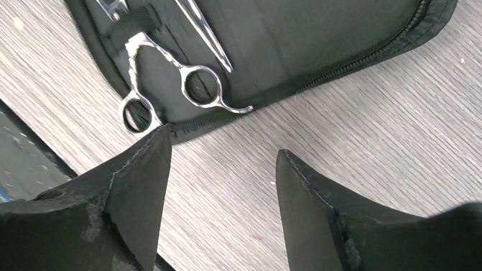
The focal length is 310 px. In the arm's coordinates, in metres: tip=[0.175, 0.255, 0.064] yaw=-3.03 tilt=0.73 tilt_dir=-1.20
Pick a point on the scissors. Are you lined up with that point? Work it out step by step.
Scissors: pixel (110, 1)
Spot straight below the gripper: (240, 129)
Offset right in the picture ≈ -0.082 m
Offset up in the picture ≈ 0.082 m
Picture right, in the arm's axes = (cos(yaw), sin(yaw)) = (cos(-3.03), sin(-3.03)) = (-0.994, -0.111)
Picture up, in the arm's axes = (-sin(yaw), cos(yaw)) = (0.111, -0.994)
Move = offset right * picture right + offset up * picture up = -0.082 * (-0.994, -0.111) + 0.082 * (0.111, -0.994) = (0.091, -0.072) m
Goal = tip + move = (0.175, 0.255) + (0.091, -0.072) = (0.266, 0.183) m
Length of the move = sqrt(0.091^2 + (-0.072)^2) = 0.116 m
Lined up (within 0.02 m)? 0.116 >= 0.02, so no
